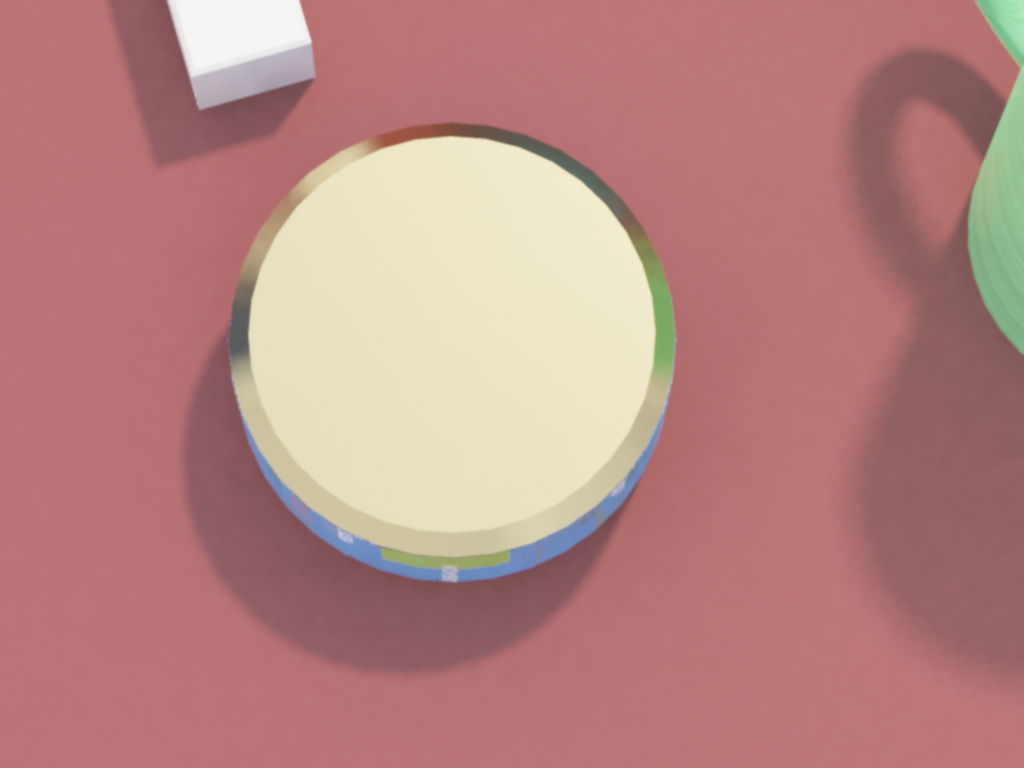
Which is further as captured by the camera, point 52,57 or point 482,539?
point 52,57

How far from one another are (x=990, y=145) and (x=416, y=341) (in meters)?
0.12

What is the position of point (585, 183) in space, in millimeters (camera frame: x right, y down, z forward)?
(14, -38, 864)

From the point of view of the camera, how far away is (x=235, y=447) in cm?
88.8

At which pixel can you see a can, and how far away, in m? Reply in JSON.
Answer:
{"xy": [452, 351], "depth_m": 0.857}

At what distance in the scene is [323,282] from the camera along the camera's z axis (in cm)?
85.9

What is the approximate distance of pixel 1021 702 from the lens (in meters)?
0.88

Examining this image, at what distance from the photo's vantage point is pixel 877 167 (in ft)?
2.96

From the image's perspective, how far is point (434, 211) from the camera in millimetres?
862

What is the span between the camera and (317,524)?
34.11 inches

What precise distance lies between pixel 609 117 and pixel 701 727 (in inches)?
4.88

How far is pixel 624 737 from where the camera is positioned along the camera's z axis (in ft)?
2.87

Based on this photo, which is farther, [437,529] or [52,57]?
[52,57]

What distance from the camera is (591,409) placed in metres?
0.85

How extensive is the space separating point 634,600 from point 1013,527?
7.6cm

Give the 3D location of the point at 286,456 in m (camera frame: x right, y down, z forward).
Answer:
(-0.043, 0.014, 0.853)

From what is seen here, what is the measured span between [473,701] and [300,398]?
0.233 feet
